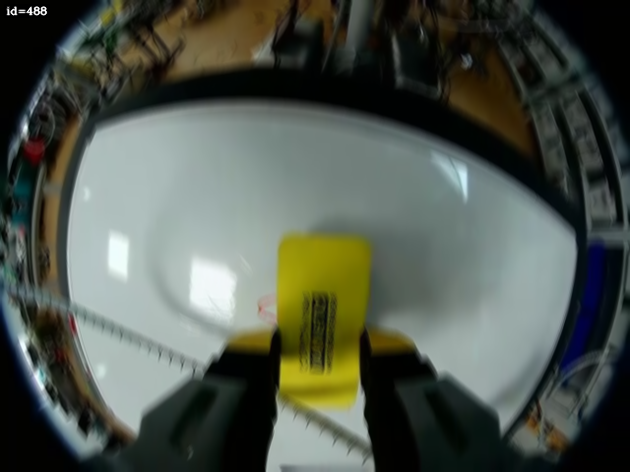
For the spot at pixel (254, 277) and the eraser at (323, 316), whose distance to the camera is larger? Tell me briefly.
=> My answer is the spot at pixel (254, 277).
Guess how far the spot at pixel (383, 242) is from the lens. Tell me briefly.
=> That's 14.3 cm.
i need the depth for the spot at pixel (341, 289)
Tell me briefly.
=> The camera is 9.6 cm from the spot at pixel (341, 289).
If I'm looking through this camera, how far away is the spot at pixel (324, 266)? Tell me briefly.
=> Depth: 9.7 cm.
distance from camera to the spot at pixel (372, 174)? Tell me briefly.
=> Around 14.2 cm.
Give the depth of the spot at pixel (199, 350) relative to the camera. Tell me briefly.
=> Maybe 14.1 cm.
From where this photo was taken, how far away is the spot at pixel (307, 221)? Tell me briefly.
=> It's roughly 14.2 cm from the lens.
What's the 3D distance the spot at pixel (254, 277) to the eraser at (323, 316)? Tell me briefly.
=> Looks like 6.8 cm.
